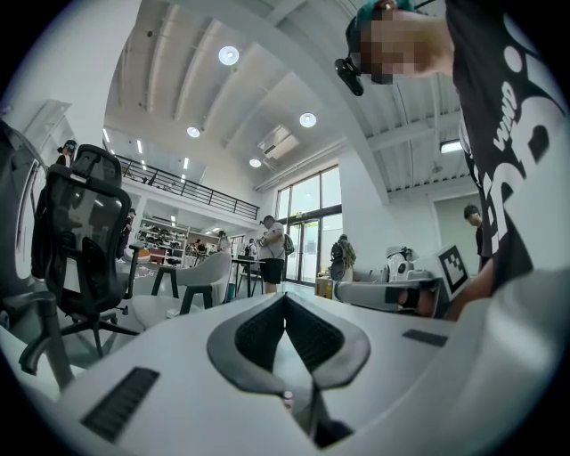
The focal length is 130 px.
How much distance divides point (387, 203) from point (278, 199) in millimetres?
4638

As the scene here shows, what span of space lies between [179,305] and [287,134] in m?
5.171

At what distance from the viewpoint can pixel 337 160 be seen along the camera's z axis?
4322 millimetres

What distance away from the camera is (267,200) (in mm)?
6381

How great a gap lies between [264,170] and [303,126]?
2884 millimetres

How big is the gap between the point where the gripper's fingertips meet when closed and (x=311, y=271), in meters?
4.636

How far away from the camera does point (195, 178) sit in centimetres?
531.9

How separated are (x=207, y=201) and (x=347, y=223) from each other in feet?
17.593

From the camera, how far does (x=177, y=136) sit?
13.156 ft

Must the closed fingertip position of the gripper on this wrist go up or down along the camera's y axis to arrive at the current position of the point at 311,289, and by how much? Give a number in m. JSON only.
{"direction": "down", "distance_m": 1.843}

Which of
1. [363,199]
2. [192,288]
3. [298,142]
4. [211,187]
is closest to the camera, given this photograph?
[192,288]

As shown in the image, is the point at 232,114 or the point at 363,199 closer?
the point at 363,199

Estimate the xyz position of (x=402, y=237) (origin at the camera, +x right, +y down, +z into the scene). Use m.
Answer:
(2.637, 0.225, 2.424)

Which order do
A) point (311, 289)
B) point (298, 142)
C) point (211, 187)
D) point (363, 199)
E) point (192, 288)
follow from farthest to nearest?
point (211, 187) → point (298, 142) → point (311, 289) → point (363, 199) → point (192, 288)

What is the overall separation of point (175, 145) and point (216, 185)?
2.539 meters

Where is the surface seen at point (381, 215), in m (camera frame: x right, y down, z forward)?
(2.396, -0.301, 2.865)

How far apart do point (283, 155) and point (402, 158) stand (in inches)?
185.38

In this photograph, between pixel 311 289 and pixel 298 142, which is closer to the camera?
pixel 311 289

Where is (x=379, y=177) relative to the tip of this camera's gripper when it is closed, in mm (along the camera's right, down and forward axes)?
(1720, -950, 1928)

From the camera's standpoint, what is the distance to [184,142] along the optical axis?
4.320 m

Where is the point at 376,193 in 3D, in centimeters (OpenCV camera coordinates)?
(240.8, -87.9, 304.7)

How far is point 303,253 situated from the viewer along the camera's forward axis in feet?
15.940

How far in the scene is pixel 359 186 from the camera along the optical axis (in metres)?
3.437

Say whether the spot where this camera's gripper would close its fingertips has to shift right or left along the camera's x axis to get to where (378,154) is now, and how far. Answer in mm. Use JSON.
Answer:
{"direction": "right", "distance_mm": 1596}

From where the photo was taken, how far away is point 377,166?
182.0 centimetres

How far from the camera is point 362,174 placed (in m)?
3.431

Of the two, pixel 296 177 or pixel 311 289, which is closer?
pixel 311 289
